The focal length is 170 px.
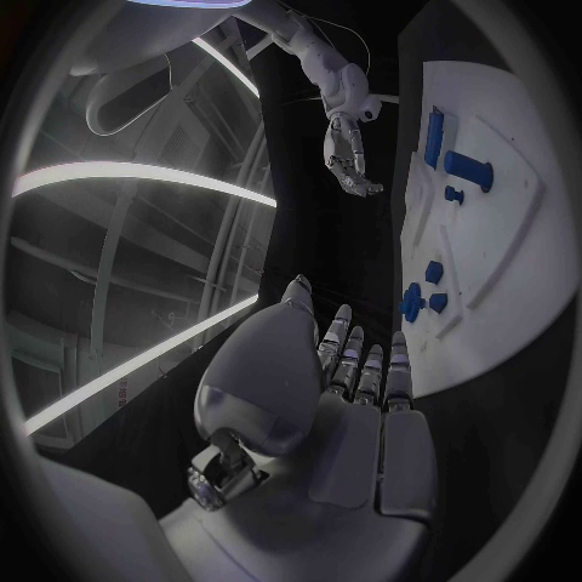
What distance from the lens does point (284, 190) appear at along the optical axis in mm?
1682

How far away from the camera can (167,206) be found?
5.550 ft

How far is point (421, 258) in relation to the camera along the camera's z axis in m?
0.238

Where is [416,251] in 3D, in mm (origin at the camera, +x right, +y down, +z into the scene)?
(246, -64, 266)

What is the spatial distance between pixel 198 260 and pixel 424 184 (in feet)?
8.000

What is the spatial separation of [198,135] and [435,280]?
3.084 metres

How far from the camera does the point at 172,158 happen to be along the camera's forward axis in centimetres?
165.3

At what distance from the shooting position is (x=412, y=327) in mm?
244

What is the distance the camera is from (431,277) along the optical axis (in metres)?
0.161

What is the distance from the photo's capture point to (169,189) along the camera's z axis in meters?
1.659

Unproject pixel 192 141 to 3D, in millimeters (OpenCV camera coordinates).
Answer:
(-1525, -1843, 1822)

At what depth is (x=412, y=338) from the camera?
23.5 centimetres

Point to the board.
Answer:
[509,255]
